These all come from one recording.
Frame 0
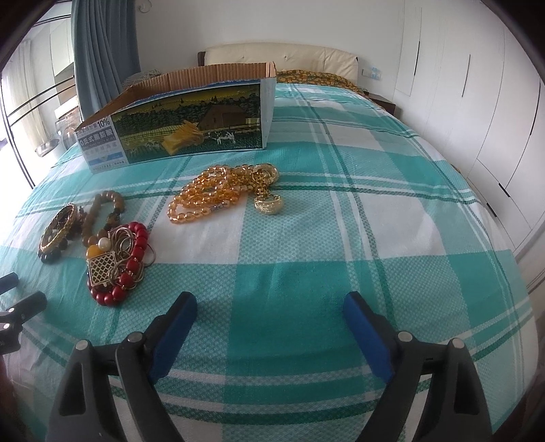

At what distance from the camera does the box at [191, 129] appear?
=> Its depth is about 0.20 m.
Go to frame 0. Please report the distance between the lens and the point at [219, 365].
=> About 0.09 m from the camera.
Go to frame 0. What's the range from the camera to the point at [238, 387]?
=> 0.09 m or so.
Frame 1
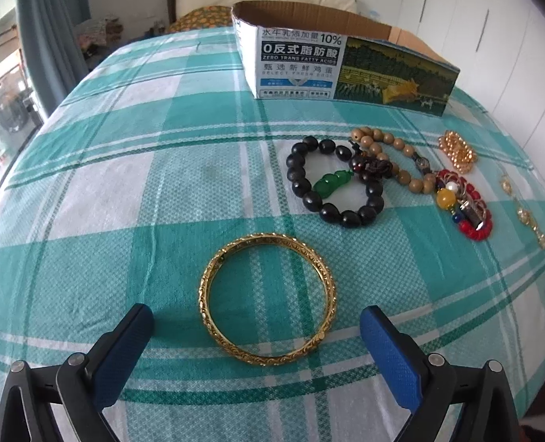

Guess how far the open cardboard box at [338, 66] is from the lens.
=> Depth: 0.21 m.
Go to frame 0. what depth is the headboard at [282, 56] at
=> Roughly 1.57 m.
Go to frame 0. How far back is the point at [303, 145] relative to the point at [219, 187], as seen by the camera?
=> About 0.07 m.
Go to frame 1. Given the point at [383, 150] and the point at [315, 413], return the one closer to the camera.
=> The point at [315, 413], I think.
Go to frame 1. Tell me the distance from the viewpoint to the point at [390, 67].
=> I'd estimate 0.21 m.
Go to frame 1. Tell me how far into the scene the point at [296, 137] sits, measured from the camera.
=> Around 0.20 m.
